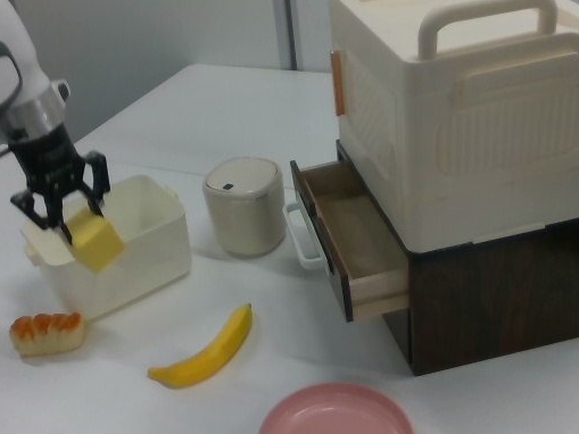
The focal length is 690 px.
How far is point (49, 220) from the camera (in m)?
0.956
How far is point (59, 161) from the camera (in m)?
0.904
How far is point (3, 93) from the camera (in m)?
0.779
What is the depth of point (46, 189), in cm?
93.3
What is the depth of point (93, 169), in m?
0.986
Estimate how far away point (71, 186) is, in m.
0.957
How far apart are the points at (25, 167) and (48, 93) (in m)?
0.106
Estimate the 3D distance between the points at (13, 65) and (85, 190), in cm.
22.4
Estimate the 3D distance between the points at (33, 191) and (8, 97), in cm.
17.3
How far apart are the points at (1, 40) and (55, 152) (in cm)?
15.8
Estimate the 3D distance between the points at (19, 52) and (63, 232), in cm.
26.6
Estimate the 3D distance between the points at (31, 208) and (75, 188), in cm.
6.8
